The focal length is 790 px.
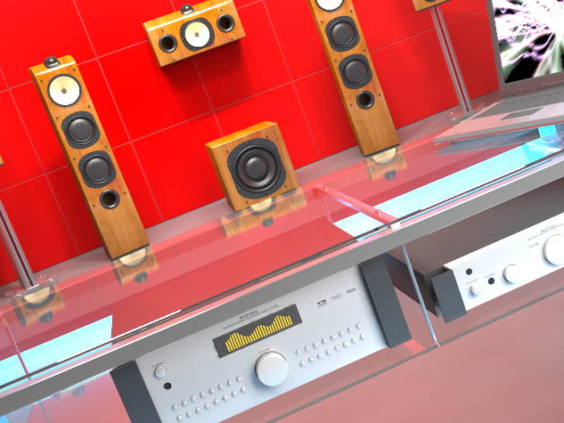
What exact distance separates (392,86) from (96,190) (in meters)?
1.89

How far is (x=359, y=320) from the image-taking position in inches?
47.8

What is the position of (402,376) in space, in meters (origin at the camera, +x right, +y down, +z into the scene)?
(0.34, 0.46, 2.24)

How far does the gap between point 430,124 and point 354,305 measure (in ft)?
11.4

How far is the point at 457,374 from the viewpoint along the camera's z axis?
83.8 inches

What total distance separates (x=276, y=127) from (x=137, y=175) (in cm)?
97

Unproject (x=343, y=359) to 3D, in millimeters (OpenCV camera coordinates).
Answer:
(95, 226, 1218)

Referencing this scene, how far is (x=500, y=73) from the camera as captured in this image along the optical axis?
170cm

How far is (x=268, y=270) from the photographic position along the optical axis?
1.14m

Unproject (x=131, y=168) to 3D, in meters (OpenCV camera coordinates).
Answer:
(-0.86, -0.25, 4.54)

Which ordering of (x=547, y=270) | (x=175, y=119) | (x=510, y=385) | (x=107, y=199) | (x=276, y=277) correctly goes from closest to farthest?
(x=276, y=277) < (x=547, y=270) < (x=510, y=385) < (x=107, y=199) < (x=175, y=119)

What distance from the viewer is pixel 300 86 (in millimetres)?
4655

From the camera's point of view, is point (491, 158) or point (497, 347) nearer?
point (491, 158)

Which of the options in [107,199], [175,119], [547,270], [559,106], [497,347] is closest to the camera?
[547,270]

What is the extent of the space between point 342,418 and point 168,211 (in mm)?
2663

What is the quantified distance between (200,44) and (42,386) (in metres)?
3.40

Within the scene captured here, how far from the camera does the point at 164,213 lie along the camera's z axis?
4.61 m

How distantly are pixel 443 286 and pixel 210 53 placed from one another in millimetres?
3526

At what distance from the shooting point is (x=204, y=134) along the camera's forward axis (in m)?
4.59

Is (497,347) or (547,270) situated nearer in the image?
(547,270)

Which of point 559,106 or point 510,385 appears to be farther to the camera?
point 510,385

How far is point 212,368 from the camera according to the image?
118cm

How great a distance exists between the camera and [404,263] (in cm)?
133
